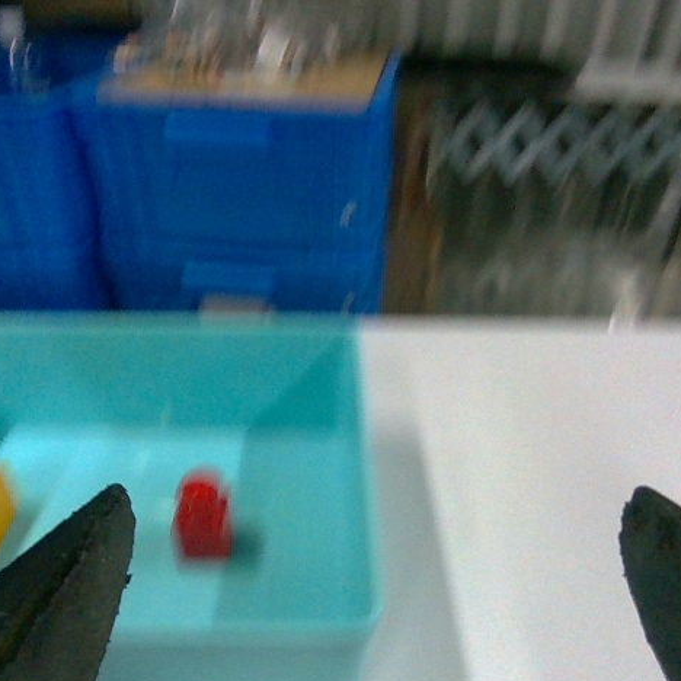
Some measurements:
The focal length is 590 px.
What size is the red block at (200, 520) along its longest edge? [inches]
Around 2.1 inches
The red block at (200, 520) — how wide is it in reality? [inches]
Around 1.2 inches
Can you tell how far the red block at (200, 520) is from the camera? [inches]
Around 13.4 inches
